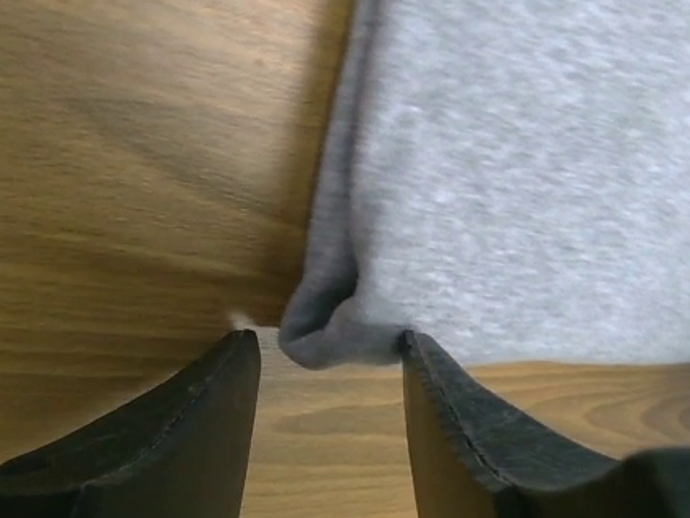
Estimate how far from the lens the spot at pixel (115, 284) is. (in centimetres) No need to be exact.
Approx. 13 centimetres.
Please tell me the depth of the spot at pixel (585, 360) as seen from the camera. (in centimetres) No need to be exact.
Approx. 20 centimetres.
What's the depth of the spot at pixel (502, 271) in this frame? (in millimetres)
Approx. 167 millimetres.
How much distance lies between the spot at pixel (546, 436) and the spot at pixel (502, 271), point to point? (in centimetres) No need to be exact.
Approx. 9 centimetres.
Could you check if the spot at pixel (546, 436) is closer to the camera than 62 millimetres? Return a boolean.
False
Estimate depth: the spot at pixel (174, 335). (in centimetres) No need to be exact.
Approx. 15 centimetres.
